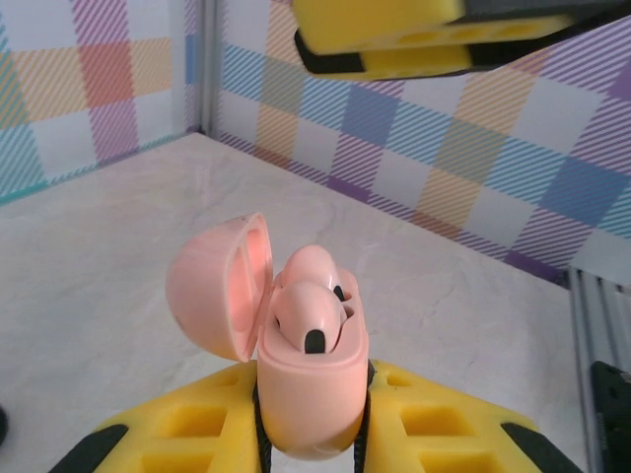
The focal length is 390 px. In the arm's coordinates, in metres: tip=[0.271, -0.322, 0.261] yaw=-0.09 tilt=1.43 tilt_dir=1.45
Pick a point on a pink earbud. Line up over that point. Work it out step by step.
Pink earbud: at (308, 310)
Going straight down, the gripper lands at: (313, 384)
Error right in the picture ≈ -0.006 m
Error up in the picture ≈ -0.006 m (measured in the arm's xy plane; from this camera angle, the point appears above the landing spot)
Picture right, in the arm's axes = (cos(yaw), sin(yaw)) = (cos(-0.09), sin(-0.09)) = (0.996, -0.090)
Picture up, in the arm's axes = (-sin(yaw), cos(yaw)) = (0.090, 0.996)
Move = error right × picture right + error up × picture up = -0.006 × (0.996, -0.090) + (-0.006) × (0.090, 0.996) = (-0.007, -0.005) m
New position = tip + move = (0.271, -0.322) + (-0.007, -0.005) = (0.264, -0.327) m
Distance to move = √((-0.007)² + (-0.005)²) = 0.009 m
Lined up to begin with (within 0.02 m)? 0.009 < 0.02, so yes
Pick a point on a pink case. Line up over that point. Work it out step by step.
Pink case: at (222, 285)
Going straight down, the gripper lands at: (313, 384)
Error right in the picture ≈ -0.021 m
Error up in the picture ≈ -0.007 m (measured in the arm's xy plane; from this camera angle, the point appears above the landing spot)
Picture right, in the arm's axes = (cos(yaw), sin(yaw)) = (cos(-0.09), sin(-0.09)) = (0.996, -0.090)
Picture up, in the arm's axes = (-sin(yaw), cos(yaw)) = (0.090, 0.996)
Move = error right × picture right + error up × picture up = -0.021 × (0.996, -0.090) + (-0.007) × (0.090, 0.996) = (-0.022, -0.005) m
New position = tip + move = (0.271, -0.322) + (-0.022, -0.005) = (0.249, -0.327) m
Distance to move = √((-0.022)² + (-0.005)²) = 0.023 m
Lined up to begin with (within 0.02 m)? 0.023 ≥ 0.02, so no
